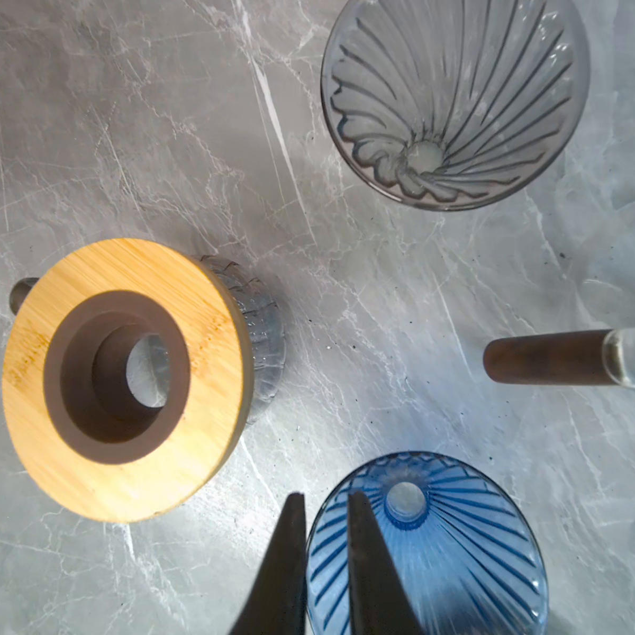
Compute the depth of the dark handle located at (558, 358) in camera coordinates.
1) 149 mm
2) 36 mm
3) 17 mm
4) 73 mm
1
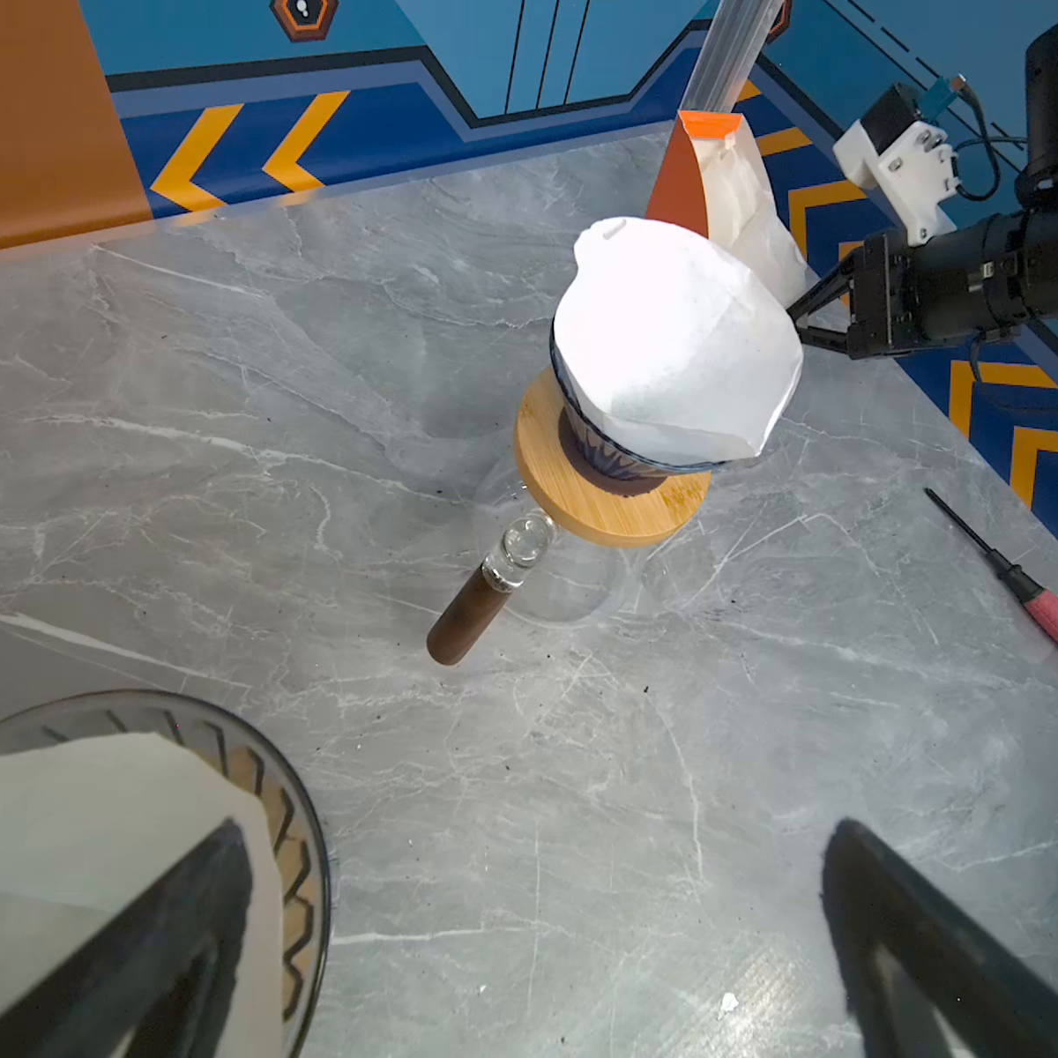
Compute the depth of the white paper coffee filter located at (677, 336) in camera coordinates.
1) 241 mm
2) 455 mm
1
